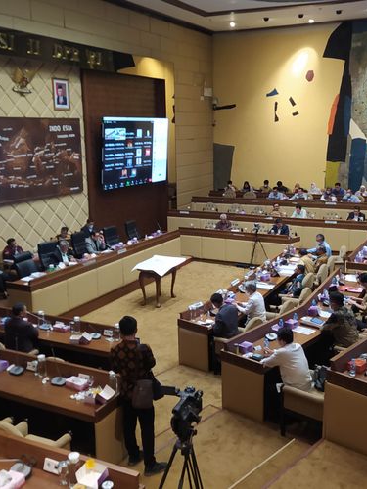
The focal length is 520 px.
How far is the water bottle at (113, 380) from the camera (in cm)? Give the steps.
Edges: (113, 370), (113, 390)
Physical size ≈ 16.3 cm
Apparent size = 390 - 370 = 20 px
Distance from the camera = focal length · physical size / apparent size = 520 · 16.3 / 20 = 423.8 cm
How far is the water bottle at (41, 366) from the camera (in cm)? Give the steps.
Edges: (40, 354), (41, 378)
Physical size ≈ 21.8 cm
Apparent size = √((41 - 40)² + (378 - 354)²) = 24 px
Distance from the camera = focal length · physical size / apparent size = 520 · 21.8 / 24 = 472.3 cm
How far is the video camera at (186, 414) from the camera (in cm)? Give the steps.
Edges: (191, 386), (182, 441)
Physical size ≈ 35.5 cm
Apparent size = √((191 - 182)² + (441 - 386)²) = 56 px
Distance from the camera = focal length · physical size / apparent size = 520 · 35.5 / 56 = 329.6 cm
